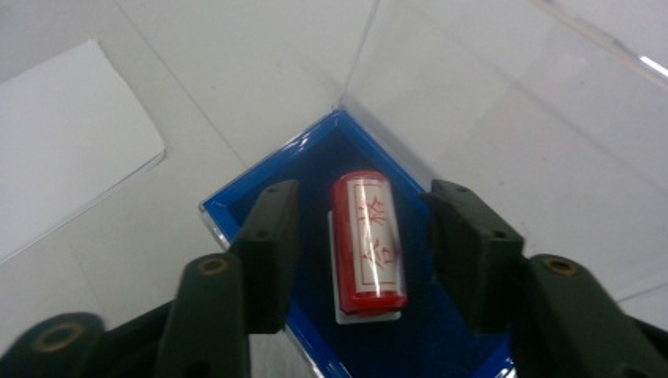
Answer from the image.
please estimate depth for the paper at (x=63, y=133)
Approx. 19.1cm
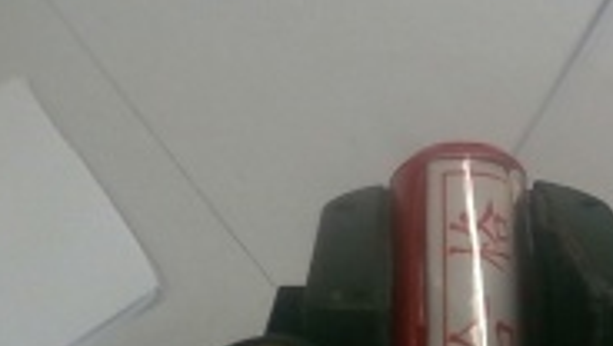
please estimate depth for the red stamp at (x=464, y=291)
Approx. 8.7cm
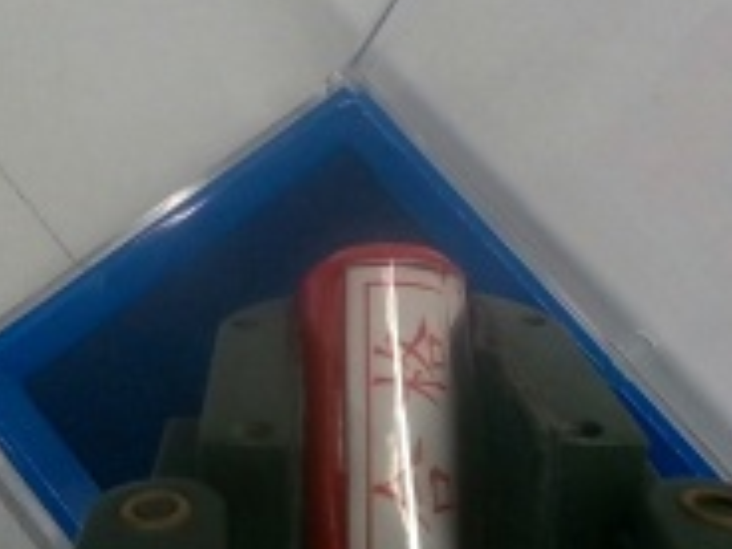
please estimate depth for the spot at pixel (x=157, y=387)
Approx. 12.9cm
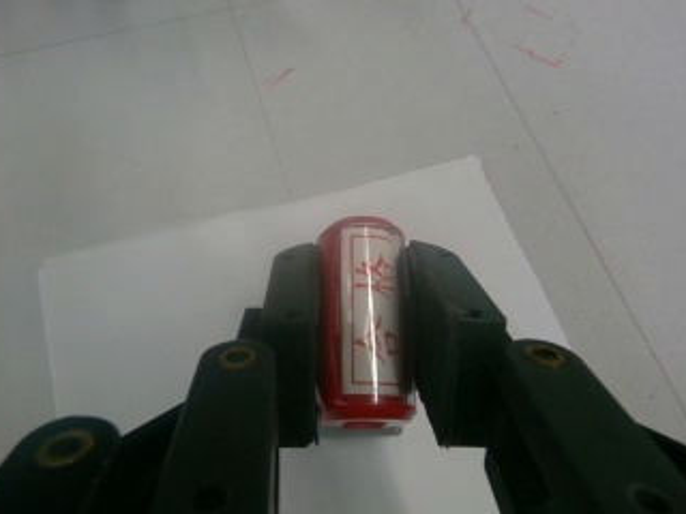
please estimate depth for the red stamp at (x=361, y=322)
Approx. 8.7cm
